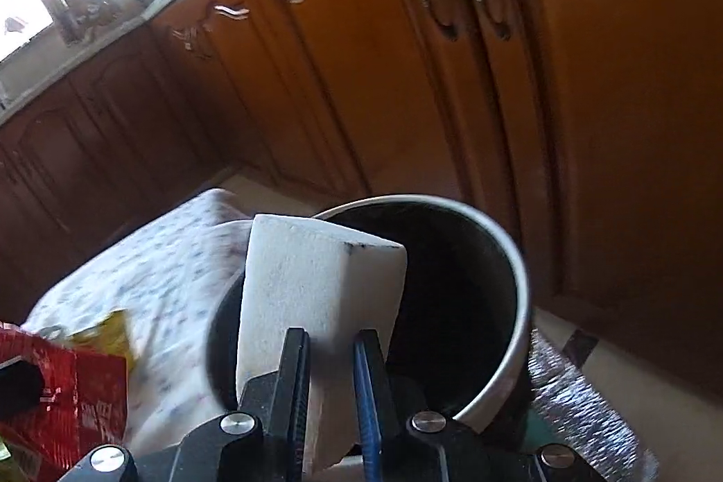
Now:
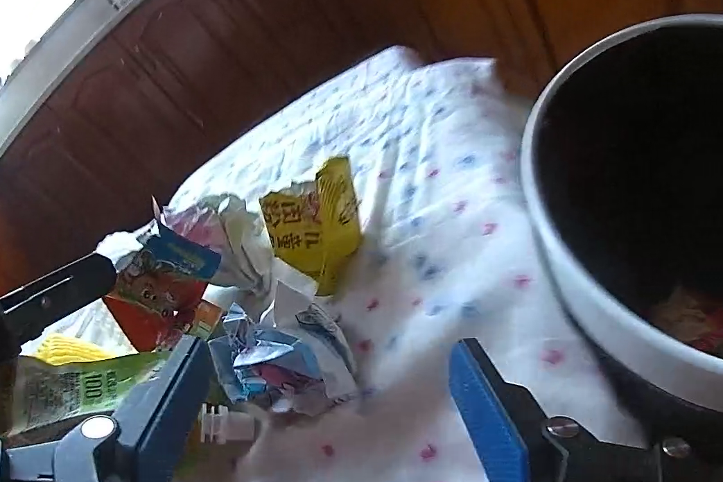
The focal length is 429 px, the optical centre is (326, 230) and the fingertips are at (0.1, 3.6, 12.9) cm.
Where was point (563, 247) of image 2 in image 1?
[211, 388]
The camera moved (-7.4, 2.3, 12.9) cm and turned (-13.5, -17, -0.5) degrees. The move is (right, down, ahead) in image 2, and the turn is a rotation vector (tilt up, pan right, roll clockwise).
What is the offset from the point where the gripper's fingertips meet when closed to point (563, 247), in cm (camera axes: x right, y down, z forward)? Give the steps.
Same point in image 1: (211, 388)
Lens distortion: too large to triangulate
Depth by eye ≈ 12.4 cm
Right of the camera ≈ 7.7 cm
Down from the camera ≈ 0.6 cm
From the fingertips = (right, down, depth) - fingertips = (7.7, 0.6, 12.4) - (0.1, 3.6, 12.9) = (7.6, -3.0, -0.5) cm
Between the fingers? no
